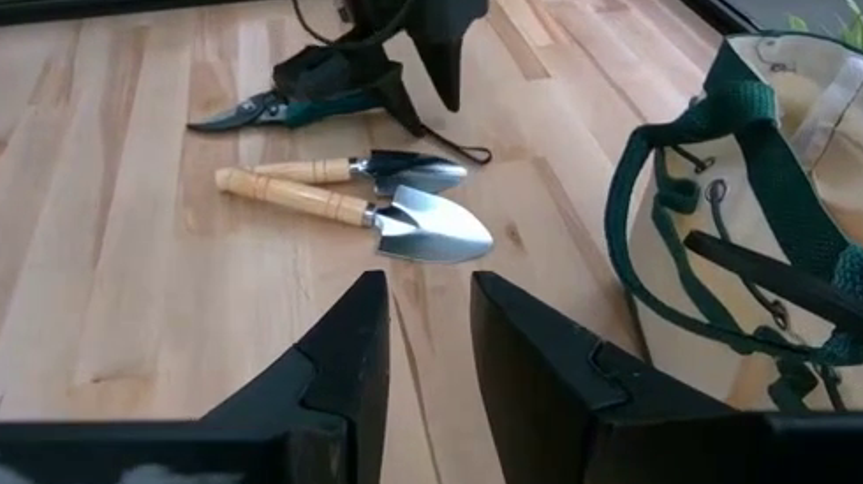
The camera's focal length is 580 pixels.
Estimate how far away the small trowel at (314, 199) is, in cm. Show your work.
True size ≈ 18.8 cm
Edge pixels: (215, 175), (492, 244)
Size in the image = √((492 - 215)² + (244 - 175)²) = 285 px
Depth = focal length × true size / size in the image = 580 × 18.8 / 285 = 38.3 cm
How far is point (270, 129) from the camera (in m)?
0.443
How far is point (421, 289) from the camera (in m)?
0.334
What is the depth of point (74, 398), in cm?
28.9
